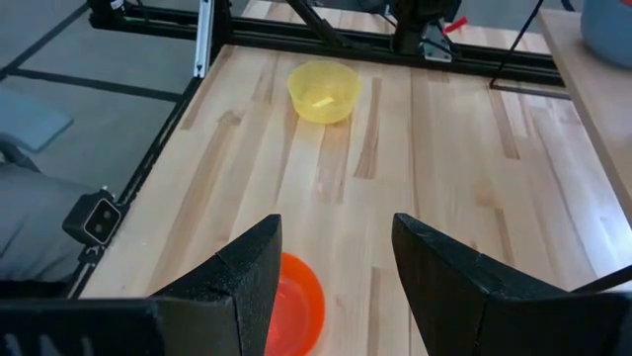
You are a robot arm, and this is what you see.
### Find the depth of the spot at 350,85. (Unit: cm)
Around 53.3 centimetres.

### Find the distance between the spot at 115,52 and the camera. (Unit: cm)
Around 192.6 centimetres.

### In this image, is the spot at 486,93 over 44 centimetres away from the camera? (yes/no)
Yes.

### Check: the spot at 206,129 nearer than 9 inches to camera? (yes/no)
No.

